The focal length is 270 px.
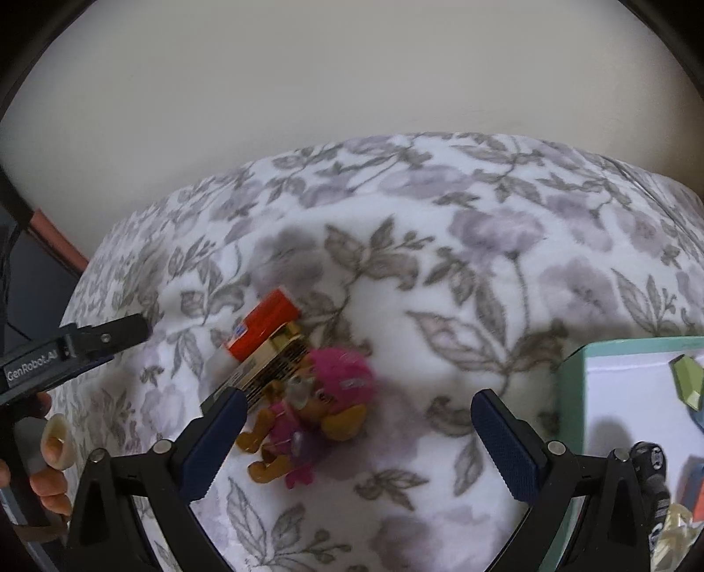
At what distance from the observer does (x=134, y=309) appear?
24.2 cm

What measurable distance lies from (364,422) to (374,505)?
4.5cm

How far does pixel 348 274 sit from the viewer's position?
0.573 ft

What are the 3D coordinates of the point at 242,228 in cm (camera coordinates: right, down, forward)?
(-11.2, -8.0, 23.9)

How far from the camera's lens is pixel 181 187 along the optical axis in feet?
1.259

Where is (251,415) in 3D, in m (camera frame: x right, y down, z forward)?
(-0.063, 0.063, 0.146)

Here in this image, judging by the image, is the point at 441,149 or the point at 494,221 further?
the point at 441,149

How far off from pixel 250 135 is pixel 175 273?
0.215 metres

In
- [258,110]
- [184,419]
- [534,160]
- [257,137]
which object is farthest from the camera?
[257,137]

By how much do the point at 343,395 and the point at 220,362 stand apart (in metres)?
0.091

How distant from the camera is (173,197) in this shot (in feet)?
1.202

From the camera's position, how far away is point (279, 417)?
0.389 ft

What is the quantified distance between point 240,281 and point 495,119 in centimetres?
31.1

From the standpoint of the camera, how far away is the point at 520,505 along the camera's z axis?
87 mm

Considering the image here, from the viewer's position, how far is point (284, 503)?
0.117m

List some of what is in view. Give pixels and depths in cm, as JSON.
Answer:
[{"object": "mint-green box", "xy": [572, 379], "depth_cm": 9.1}, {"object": "red glue stick", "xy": [264, 326], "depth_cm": 15.2}, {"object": "gold-and-white small box", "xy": [269, 365], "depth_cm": 13.8}]

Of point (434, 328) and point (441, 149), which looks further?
point (441, 149)

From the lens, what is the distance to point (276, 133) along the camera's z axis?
0.956 ft
